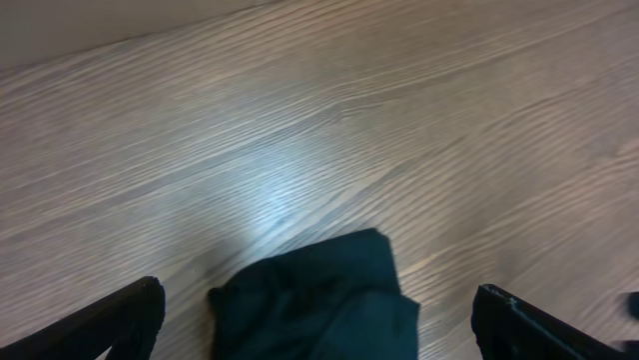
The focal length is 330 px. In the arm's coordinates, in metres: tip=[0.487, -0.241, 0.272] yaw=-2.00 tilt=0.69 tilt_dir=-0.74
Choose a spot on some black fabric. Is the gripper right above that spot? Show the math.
Black fabric: pixel (314, 305)
Going straight down, the gripper lands at: (258, 258)
Gap right in the picture ≈ 0.057 m
Gap up in the picture ≈ -0.048 m
Picture right, in the arm's axes = (cos(yaw), sin(yaw)) = (cos(-2.00), sin(-2.00)) = (-0.416, -0.909)
Picture up, in the arm's axes = (-sin(yaw), cos(yaw)) = (0.909, -0.416)
Move = gap right * picture right + gap up * picture up = 0.057 * (-0.416, -0.909) + (-0.048) * (0.909, -0.416) = (-0.067, -0.032) m
New position = tip + move = (0.487, -0.241) + (-0.067, -0.032) = (0.420, -0.273) m
Distance to move = sqrt((-0.067)^2 + (-0.032)^2) = 0.074 m
Lined up (within 0.02 m)? 0.074 >= 0.02, so no
